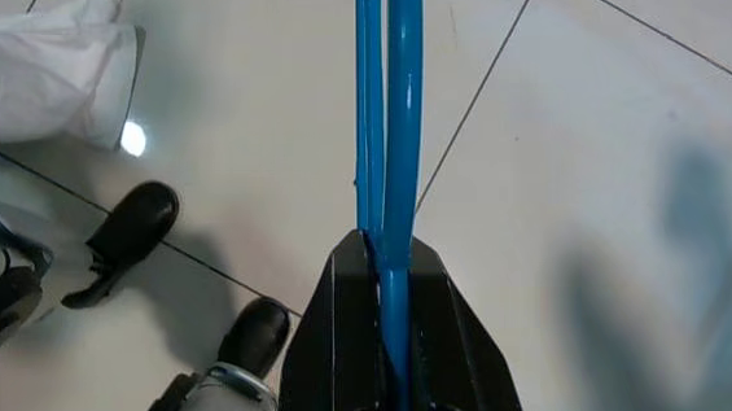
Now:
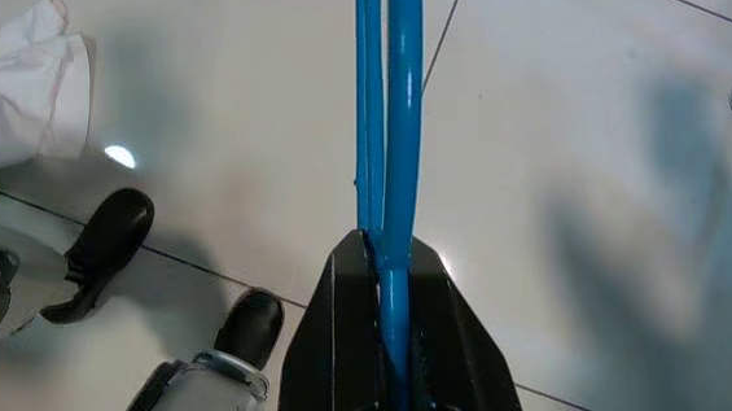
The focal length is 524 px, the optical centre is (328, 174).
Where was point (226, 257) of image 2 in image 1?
[241, 263]
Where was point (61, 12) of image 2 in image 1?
[116, 0]
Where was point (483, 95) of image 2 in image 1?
[517, 139]
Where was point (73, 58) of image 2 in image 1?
[120, 47]
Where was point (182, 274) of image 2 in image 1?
[196, 274]
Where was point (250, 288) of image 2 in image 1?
[259, 296]
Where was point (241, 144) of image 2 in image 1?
[272, 154]
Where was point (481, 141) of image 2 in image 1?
[508, 185]
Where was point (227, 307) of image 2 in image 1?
[235, 313]
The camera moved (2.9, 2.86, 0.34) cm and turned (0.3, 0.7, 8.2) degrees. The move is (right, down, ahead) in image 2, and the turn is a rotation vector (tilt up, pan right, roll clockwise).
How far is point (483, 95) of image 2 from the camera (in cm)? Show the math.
Same point in image 1: (517, 139)
Lens distortion: small
Without the rotation = (517, 139) rotated by (-0.3, -0.7, -8.2) degrees = (503, 116)
Parallax in y = 116 - 95 = 21 px
Pixels from centre = 116 - 174 = -58 px
Depth = (focal length * move down - pixels from centre * move ahead) / parallax = (524 * 2.86 - (-58) * 0.34) / 21 = (1498.64 - (-19.72)) / 21 = 1518.36 / 21 = 72.3 cm
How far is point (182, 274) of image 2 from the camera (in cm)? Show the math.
Same point in image 1: (196, 274)
Lens distortion: small
Without the rotation = (196, 274) rotated by (-0.3, -0.7, -8.2) degrees = (205, 295)
Parallax in x = 205 - 182 = 23 px
Pixels from centre = 205 - 328 = -123 px
Depth = (focal length * move right - pixels from centre * move ahead) / parallax = (524 * 2.9 - (-123) * 0.34) / 23 = (1519.6 - (-41.82)) / 23 = 1561.42 / 23 = 67.9 cm
